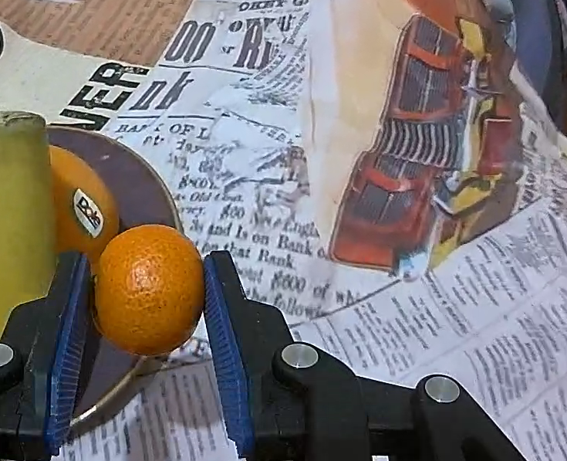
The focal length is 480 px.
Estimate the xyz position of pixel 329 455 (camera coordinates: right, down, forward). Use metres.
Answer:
(0.008, 0.032, 0.064)

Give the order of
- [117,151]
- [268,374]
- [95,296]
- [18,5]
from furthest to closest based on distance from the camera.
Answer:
1. [18,5]
2. [117,151]
3. [95,296]
4. [268,374]

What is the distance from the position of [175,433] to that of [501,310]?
0.160 m

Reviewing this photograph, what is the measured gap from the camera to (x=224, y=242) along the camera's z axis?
233mm

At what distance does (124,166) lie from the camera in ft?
0.784

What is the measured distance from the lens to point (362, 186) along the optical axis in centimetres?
25.6

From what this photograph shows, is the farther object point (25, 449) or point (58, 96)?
point (58, 96)

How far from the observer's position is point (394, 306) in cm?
22.4

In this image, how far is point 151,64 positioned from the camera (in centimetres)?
34.7

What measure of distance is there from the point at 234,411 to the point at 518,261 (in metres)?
0.209

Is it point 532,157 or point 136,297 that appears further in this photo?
point 532,157

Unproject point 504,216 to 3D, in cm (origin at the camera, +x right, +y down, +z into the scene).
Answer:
(12.9, -0.3, 25.5)

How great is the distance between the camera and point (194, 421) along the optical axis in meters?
0.185

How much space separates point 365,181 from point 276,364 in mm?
186

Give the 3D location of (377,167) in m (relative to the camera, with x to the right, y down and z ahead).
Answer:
(0.053, -0.033, 0.262)

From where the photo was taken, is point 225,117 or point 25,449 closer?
point 25,449

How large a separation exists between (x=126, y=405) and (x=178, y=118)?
0.182 metres

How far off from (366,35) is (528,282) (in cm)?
22.0

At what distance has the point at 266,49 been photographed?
14.32 inches

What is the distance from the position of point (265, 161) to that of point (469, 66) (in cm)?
20.3

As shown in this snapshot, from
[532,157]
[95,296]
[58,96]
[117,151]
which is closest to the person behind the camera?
[95,296]

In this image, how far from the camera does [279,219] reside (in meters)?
0.243

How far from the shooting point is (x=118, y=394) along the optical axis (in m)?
0.184
